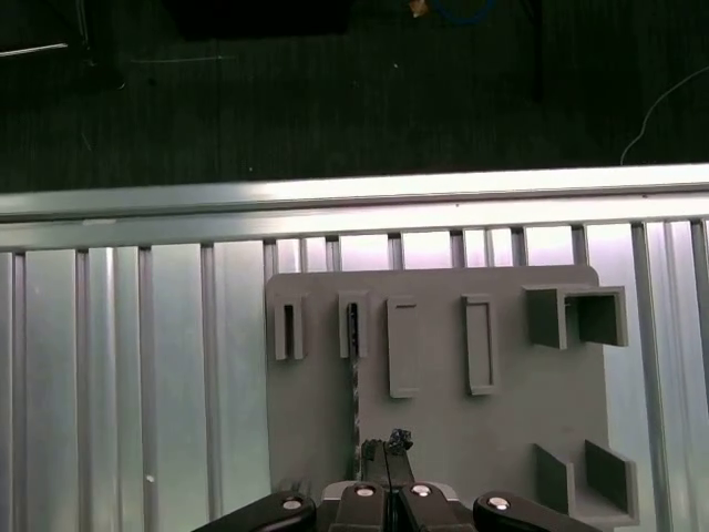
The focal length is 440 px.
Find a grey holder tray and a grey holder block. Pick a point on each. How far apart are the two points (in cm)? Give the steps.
Grey holder tray: at (479, 360), depth ~ 26.0 cm
Grey holder block: at (596, 309), depth ~ 25.4 cm
Difference in the image plane ~ 7.4 cm
Depth difference = 26.0 - 25.4 = 0.6 cm
Distance = sqrt(difference in the image plane**2 + depth difference**2) = sqrt(7.4**2 + 0.6**2) = 7.4 cm
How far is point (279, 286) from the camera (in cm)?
27.1
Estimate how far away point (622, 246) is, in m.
0.283
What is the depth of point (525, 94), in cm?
113.1
